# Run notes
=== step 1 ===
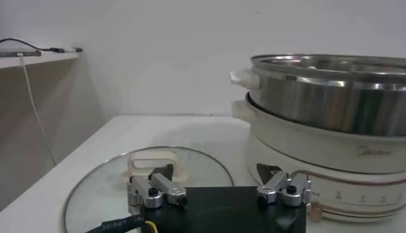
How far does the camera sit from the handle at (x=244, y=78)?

340 mm

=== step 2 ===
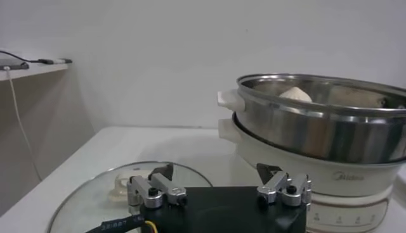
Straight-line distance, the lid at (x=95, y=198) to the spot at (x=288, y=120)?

373 mm

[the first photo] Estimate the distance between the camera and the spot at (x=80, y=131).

759 mm

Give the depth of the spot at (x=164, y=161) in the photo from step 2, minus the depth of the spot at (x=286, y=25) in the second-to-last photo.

-89 mm

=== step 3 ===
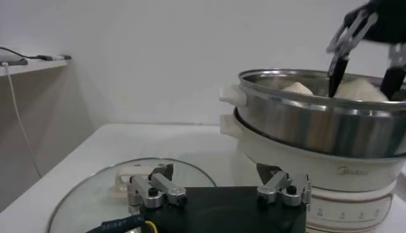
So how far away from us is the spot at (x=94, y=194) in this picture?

391 mm

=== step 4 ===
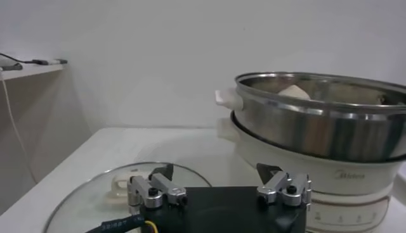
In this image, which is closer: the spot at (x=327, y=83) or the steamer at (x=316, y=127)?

The steamer at (x=316, y=127)

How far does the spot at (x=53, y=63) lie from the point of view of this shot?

604 mm

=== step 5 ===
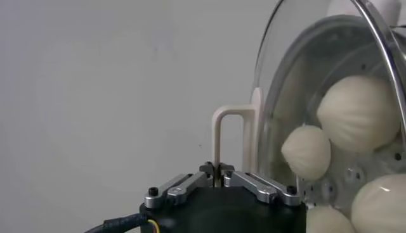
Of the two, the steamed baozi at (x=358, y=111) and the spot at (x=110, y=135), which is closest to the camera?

The steamed baozi at (x=358, y=111)

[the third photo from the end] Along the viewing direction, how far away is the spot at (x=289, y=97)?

269 mm

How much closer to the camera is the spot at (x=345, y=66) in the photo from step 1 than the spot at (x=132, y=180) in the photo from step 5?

120 mm

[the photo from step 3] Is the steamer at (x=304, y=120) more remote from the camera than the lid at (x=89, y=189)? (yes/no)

No

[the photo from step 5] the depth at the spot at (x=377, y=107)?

185 mm

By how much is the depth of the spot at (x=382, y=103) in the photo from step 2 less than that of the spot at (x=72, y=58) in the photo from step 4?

263 mm

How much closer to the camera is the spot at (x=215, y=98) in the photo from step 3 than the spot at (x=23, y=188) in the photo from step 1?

152 mm

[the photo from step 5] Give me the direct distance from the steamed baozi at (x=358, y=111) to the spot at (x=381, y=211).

86 mm

